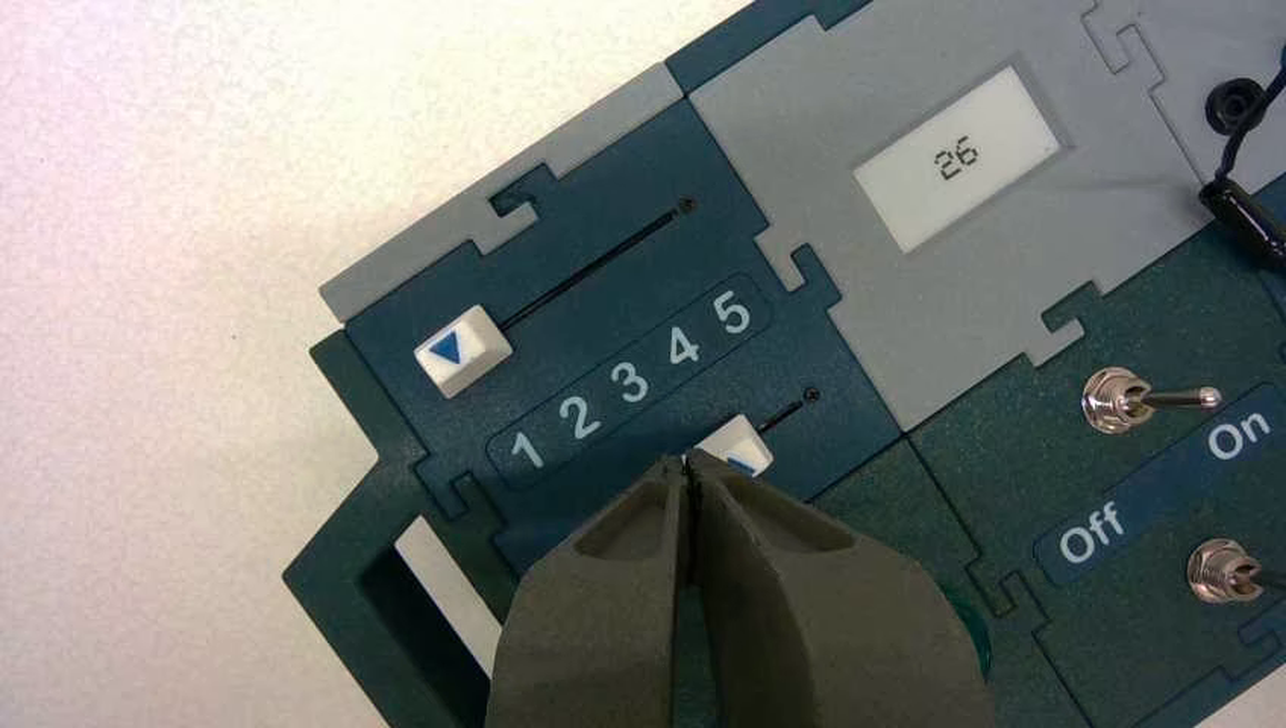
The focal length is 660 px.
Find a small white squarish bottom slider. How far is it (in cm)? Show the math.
Pixel: (461, 352)
Opposite edges: (429, 376), (497, 326)
Apparent size = sqrt((497 - 429)^2 + (376 - 326)^2) = 84 px
Real size ≈ 1.9 cm
Depth = focal length * real size / apparent size = 660 * 1.9 / 84 = 14.9 cm
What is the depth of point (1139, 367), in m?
0.166
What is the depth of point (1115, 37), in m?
0.163
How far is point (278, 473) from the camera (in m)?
0.245
